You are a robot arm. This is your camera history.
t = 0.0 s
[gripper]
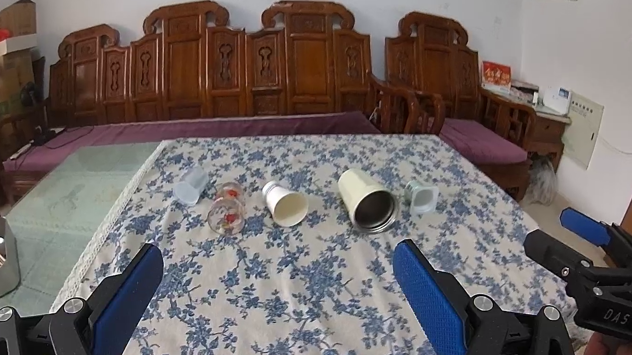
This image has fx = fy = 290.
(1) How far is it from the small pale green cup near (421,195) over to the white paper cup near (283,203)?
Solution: 28.7 centimeters
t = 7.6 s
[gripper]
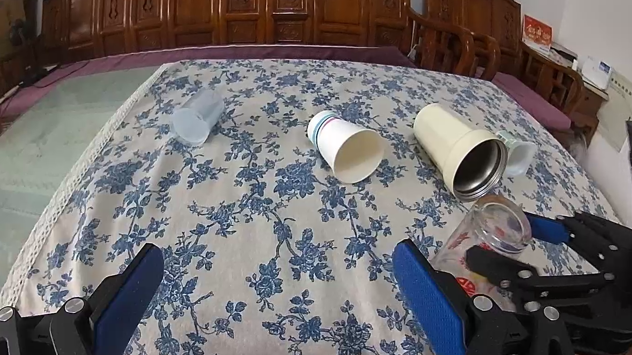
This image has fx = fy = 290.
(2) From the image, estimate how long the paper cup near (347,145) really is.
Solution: 9.9 centimeters
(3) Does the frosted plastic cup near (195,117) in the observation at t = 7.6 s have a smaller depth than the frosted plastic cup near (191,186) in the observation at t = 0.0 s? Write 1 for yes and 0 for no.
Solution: 1
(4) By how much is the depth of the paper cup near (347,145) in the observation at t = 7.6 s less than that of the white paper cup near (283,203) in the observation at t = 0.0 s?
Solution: 20.5 centimeters
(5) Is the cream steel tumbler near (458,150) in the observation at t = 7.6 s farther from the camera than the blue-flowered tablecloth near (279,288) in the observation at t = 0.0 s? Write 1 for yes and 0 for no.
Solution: 0
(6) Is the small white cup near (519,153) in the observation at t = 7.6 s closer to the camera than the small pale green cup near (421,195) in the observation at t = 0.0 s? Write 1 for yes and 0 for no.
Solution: 1
